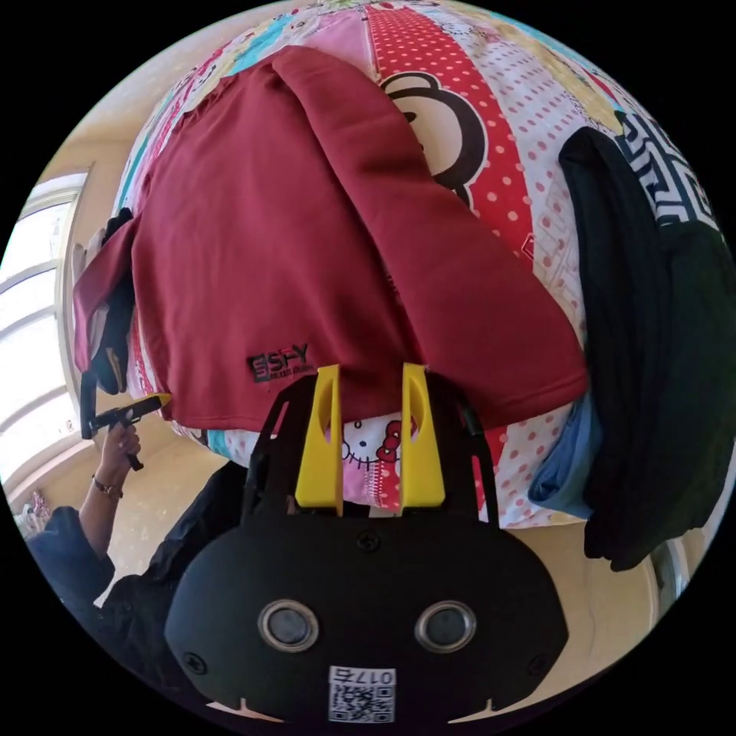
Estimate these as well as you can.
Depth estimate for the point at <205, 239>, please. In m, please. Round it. 0.20 metres
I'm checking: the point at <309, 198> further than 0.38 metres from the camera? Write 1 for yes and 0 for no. 0
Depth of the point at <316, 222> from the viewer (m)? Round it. 0.16 metres
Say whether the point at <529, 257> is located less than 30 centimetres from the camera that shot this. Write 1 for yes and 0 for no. 1
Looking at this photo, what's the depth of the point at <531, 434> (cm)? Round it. 15 centimetres
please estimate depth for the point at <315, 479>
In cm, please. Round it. 7 centimetres
